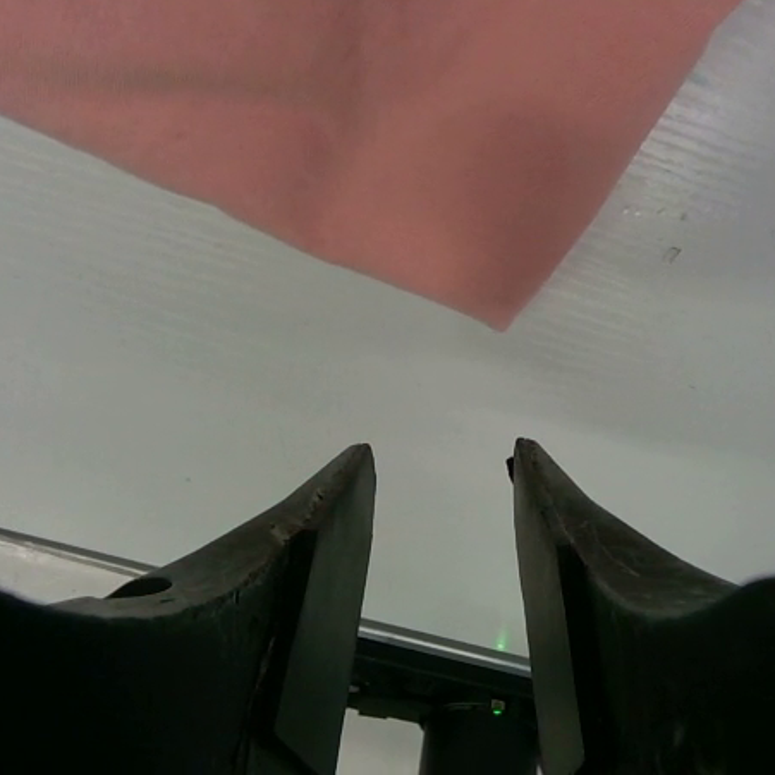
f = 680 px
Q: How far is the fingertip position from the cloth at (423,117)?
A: Something like 7.8cm.
